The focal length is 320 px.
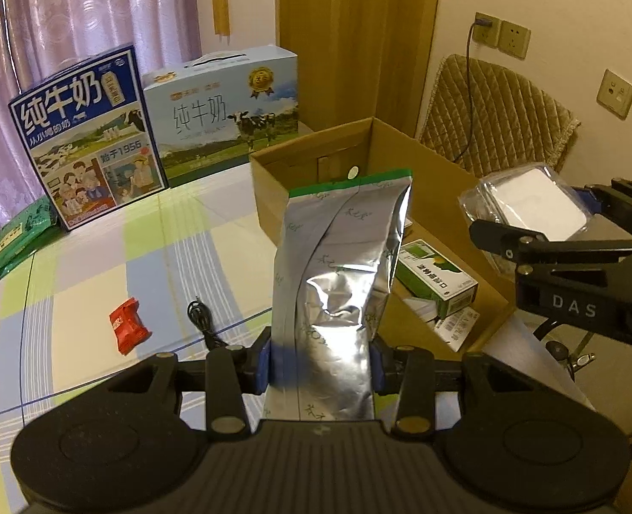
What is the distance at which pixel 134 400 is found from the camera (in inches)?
2.51

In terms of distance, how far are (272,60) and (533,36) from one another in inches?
24.58

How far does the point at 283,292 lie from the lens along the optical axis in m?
0.13

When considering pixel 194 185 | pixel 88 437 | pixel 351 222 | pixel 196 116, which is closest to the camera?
pixel 88 437

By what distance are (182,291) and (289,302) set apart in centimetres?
32.3

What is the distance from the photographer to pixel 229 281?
0.41m

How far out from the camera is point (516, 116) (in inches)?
23.54

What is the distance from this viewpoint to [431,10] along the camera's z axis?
0.66m

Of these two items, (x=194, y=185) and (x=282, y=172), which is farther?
(x=194, y=185)

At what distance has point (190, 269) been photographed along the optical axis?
421mm

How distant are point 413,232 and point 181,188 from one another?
0.41 meters

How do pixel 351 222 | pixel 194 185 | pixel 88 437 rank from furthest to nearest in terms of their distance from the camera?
pixel 194 185 > pixel 351 222 > pixel 88 437

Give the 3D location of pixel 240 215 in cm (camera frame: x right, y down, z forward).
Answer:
(-12.0, -6.5, 49.2)

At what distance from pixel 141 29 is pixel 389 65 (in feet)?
3.31

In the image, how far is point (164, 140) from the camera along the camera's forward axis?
468 mm

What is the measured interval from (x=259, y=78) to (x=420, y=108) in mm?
657

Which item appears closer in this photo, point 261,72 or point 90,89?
point 90,89

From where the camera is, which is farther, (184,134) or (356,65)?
(356,65)

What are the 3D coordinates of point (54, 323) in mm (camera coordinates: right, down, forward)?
(-387, 98, 344)

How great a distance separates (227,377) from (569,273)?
132 mm

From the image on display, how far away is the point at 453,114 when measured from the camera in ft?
2.47

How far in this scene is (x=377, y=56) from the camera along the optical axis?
2.336 feet

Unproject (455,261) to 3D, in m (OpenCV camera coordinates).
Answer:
(0.198, 0.007, 0.422)
